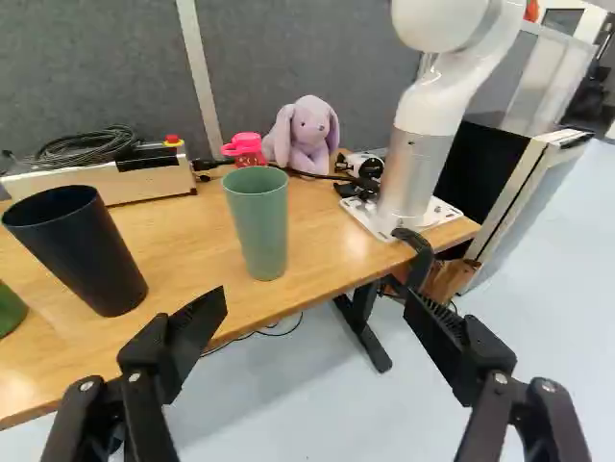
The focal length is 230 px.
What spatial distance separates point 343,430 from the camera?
741mm

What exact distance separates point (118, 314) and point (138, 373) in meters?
0.289

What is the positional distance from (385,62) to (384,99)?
12.4 cm

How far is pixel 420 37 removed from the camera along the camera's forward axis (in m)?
0.334

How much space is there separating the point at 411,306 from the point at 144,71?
77.8cm

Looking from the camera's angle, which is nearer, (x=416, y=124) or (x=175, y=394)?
(x=175, y=394)

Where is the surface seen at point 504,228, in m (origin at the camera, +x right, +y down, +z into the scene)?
(0.766, -0.049, 0.931)

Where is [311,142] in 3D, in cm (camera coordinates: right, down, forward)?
(-1.2, -26.7, 63.1)

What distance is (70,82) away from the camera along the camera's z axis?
50.1 centimetres

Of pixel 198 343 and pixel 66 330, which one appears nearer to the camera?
pixel 198 343

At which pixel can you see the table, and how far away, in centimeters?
(178, 242), 43.8 centimeters

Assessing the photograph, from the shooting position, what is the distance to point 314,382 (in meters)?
0.847

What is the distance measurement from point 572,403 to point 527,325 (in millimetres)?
1374

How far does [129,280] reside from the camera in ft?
1.002

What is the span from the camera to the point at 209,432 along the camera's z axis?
2.367 ft

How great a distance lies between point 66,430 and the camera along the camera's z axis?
0.263ft

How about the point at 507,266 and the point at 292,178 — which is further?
the point at 507,266

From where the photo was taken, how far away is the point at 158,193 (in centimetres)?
53.9
